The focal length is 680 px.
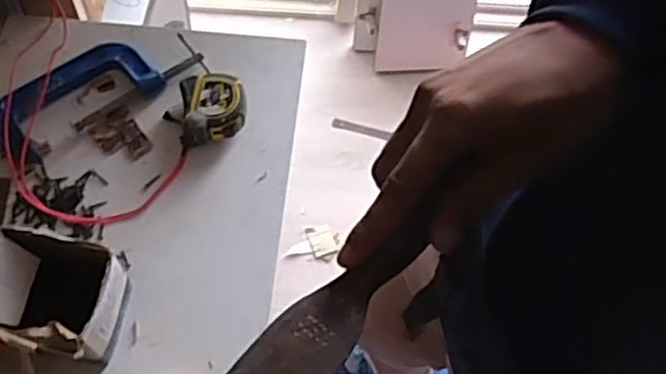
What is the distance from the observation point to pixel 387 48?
1.798 metres

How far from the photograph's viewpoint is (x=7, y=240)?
0.622m

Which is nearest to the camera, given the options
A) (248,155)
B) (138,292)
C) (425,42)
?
(138,292)

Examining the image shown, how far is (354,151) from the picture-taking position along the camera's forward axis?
1.745 meters

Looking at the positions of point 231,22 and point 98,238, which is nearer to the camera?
point 98,238

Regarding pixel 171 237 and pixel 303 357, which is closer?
pixel 303 357

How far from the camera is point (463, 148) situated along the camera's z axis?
0.326 metres

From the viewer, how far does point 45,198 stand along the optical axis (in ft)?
2.470

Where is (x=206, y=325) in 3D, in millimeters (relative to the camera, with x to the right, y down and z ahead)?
(-135, 148, 708)

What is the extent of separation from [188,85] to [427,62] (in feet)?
3.810

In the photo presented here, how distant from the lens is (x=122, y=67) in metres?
0.837

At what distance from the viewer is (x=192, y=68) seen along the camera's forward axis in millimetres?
835

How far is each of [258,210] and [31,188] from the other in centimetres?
26.8

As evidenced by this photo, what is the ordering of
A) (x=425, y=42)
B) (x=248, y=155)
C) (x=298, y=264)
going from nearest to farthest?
1. (x=248, y=155)
2. (x=298, y=264)
3. (x=425, y=42)

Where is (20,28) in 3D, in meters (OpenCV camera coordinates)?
(-0.407, -0.207, 0.839)

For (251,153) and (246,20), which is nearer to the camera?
(251,153)

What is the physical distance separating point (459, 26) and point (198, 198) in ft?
3.988

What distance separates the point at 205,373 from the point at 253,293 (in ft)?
0.334

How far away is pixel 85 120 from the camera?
789mm

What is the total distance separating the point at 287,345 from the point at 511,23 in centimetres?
187.0

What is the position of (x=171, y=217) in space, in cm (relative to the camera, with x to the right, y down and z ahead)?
(-18.6, 3.5, 76.0)

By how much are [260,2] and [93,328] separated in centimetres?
148.8

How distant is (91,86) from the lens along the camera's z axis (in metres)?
0.828
